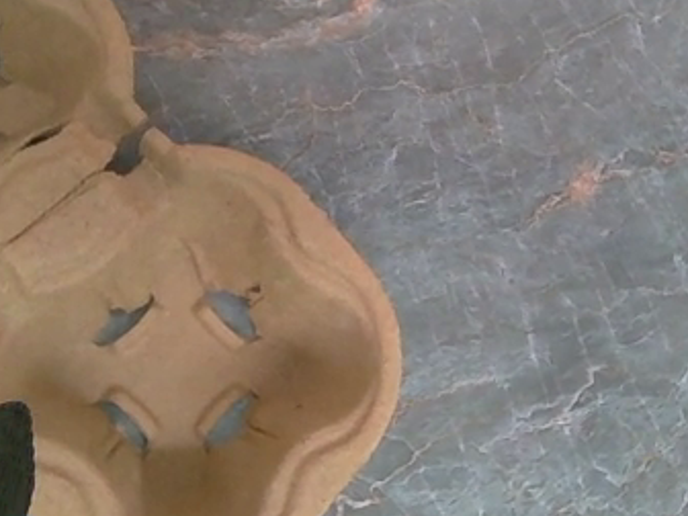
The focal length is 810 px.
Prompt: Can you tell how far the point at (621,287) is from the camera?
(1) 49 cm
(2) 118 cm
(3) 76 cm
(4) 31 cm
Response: (4)

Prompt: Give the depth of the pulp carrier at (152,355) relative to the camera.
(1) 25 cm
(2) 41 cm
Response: (1)

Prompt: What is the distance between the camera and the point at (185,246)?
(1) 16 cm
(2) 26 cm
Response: (2)

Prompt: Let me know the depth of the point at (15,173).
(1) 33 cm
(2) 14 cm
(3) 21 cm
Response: (3)

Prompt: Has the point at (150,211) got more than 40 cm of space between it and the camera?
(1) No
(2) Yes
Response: (1)

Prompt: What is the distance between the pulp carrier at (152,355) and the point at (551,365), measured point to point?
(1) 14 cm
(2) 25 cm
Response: (1)

